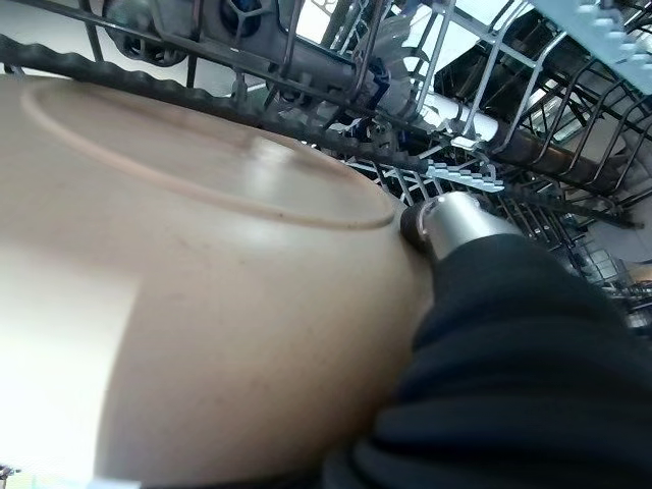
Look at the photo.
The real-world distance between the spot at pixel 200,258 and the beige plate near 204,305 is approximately 1.0 cm.
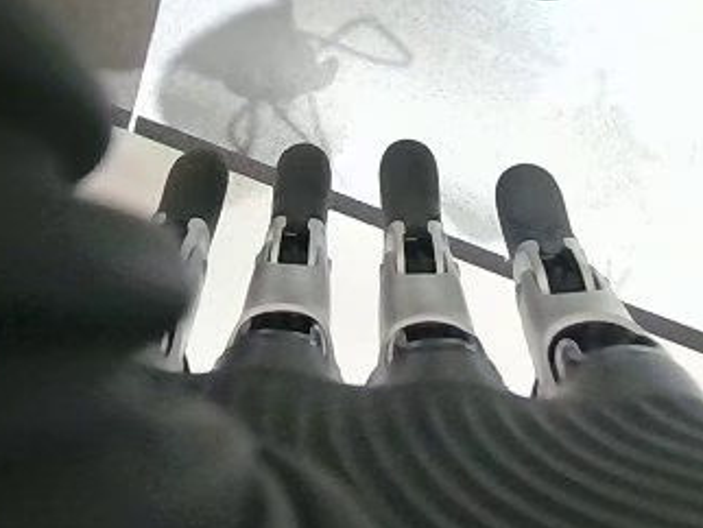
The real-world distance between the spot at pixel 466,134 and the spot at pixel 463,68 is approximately 5.6 cm.
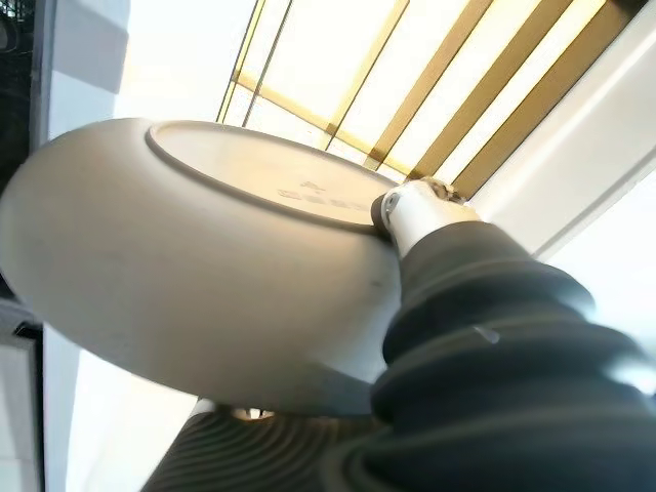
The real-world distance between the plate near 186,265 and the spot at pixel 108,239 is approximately 2.3 cm.
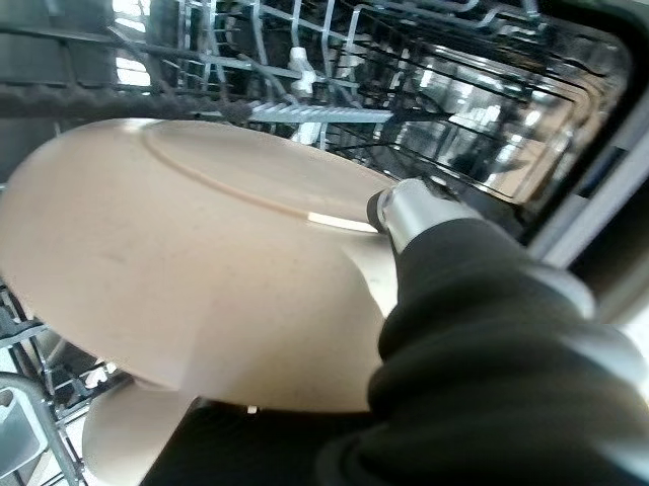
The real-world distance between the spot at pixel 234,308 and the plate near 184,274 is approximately 1.6 cm.
